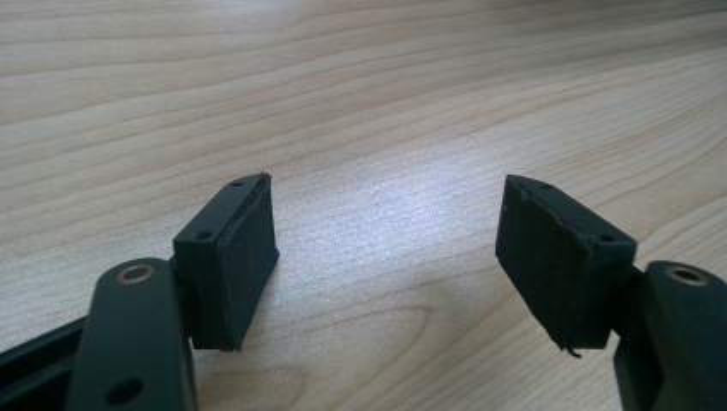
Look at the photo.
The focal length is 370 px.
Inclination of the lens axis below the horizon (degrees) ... 60 degrees
